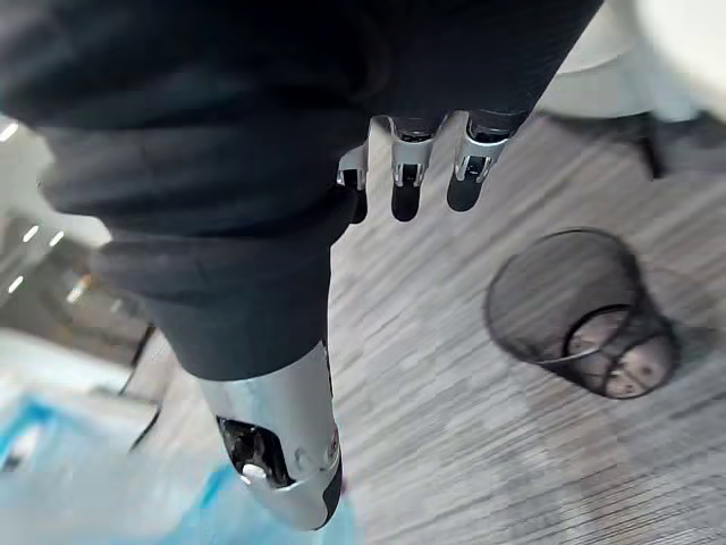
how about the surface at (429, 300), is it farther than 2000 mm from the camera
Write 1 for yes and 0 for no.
0
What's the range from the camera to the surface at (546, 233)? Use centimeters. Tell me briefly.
The distance from the camera to the surface at (546, 233) is 78.3 cm.
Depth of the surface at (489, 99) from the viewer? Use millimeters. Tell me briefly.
The surface at (489, 99) lies at roughly 66 mm from the camera.
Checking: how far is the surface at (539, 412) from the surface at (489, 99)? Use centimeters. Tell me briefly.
The surface at (539, 412) and the surface at (489, 99) sit about 69.8 cm from each other.
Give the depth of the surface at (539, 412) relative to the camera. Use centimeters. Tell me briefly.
Looking through the camera, the surface at (539, 412) is about 62.9 cm away.
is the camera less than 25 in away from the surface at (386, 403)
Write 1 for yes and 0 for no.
0
